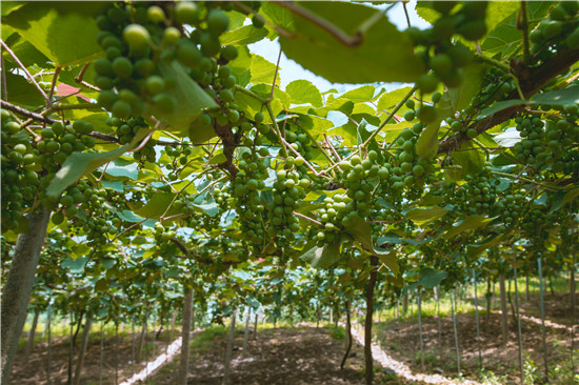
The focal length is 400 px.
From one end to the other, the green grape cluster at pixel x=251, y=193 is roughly nineteen centimetres.
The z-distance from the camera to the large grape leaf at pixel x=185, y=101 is forty-five centimetres.
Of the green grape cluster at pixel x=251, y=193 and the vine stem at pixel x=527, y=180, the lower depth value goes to the green grape cluster.
